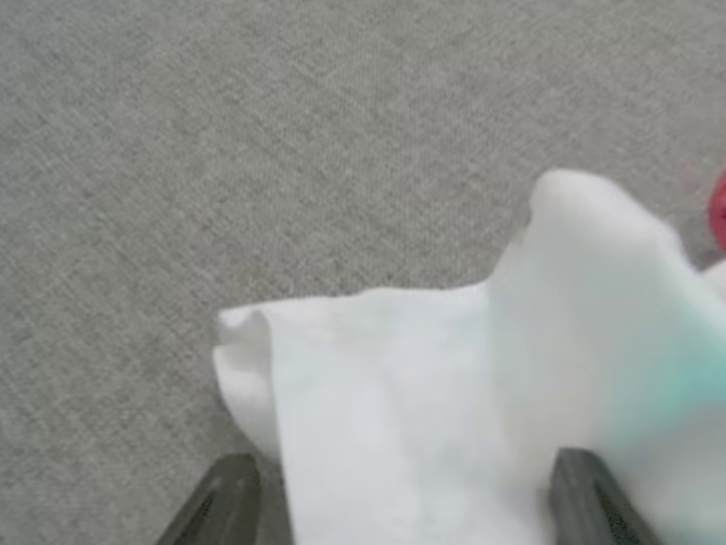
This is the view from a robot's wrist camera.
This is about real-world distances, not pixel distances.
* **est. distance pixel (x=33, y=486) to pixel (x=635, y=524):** 86 mm
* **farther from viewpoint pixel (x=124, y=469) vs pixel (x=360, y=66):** pixel (x=360, y=66)
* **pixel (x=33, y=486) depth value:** 107 mm
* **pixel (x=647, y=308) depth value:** 94 mm
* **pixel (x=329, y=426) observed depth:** 104 mm
